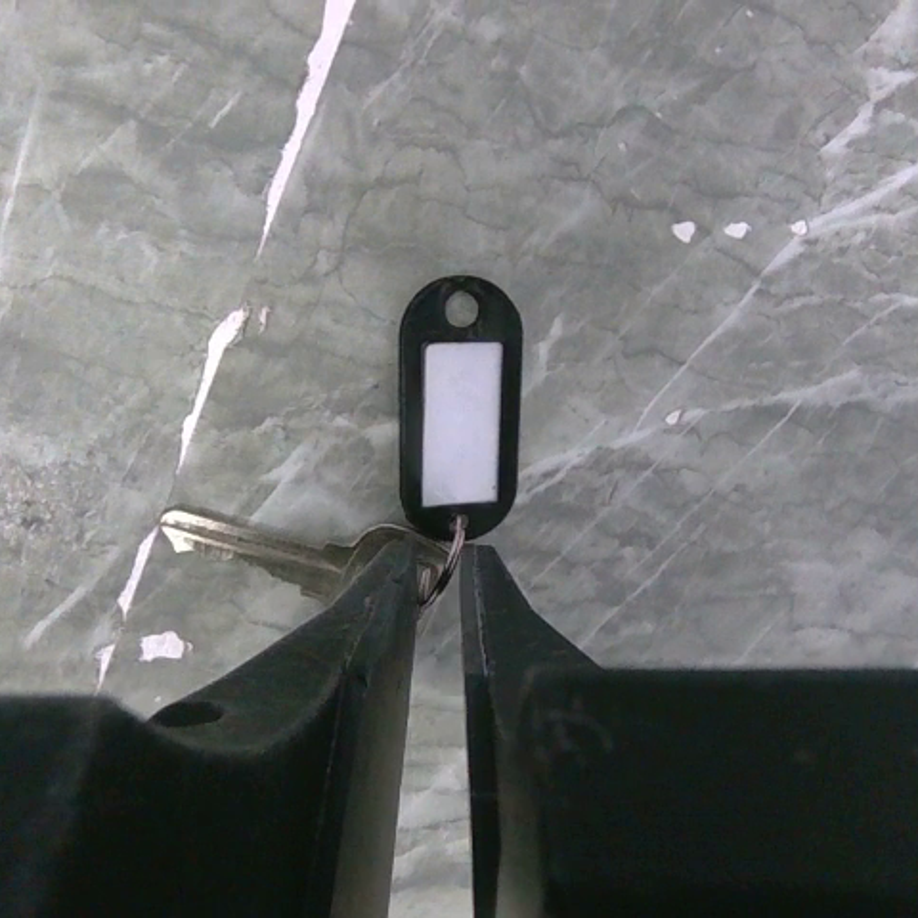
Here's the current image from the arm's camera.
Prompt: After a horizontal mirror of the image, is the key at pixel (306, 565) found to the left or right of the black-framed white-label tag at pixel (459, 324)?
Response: right

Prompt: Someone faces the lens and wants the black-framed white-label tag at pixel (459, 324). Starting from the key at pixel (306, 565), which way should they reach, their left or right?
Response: left

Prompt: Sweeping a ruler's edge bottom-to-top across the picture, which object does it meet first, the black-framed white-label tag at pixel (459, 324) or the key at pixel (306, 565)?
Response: the key

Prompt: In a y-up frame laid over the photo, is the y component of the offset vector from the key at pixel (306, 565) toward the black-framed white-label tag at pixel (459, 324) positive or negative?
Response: positive

